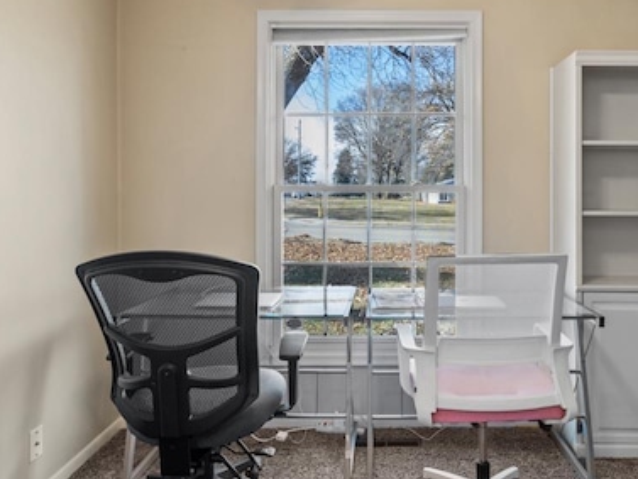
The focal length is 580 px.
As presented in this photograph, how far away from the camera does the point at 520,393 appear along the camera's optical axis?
1900 mm

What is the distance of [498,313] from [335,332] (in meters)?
1.36

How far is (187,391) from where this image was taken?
6.00 feet

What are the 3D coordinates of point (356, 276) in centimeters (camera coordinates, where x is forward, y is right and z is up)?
(314, 21, -20)

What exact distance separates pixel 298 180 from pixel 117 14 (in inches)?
49.6

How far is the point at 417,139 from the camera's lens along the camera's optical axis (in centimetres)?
307

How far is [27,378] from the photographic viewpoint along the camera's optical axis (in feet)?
7.73

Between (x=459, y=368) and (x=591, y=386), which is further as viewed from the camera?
(x=591, y=386)

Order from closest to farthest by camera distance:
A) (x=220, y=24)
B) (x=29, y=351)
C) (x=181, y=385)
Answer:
(x=181, y=385) → (x=29, y=351) → (x=220, y=24)

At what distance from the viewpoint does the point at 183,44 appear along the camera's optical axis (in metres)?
3.07

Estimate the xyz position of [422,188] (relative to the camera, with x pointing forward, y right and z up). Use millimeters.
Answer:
(3052, 553, 270)

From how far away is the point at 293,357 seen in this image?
208cm

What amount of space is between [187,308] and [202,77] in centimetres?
165

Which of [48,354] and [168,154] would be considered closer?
[48,354]

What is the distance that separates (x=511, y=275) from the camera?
6.04 ft

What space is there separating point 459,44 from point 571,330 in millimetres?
1556

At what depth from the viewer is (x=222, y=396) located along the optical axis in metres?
1.89

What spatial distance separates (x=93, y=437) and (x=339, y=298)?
52.8 inches

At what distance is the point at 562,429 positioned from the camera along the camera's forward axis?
8.97 feet

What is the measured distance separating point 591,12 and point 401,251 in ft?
5.19

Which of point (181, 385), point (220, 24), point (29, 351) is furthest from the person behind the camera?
point (220, 24)

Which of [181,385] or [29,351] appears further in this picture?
[29,351]

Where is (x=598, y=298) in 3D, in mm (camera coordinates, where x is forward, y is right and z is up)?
(2600, 1291, -274)
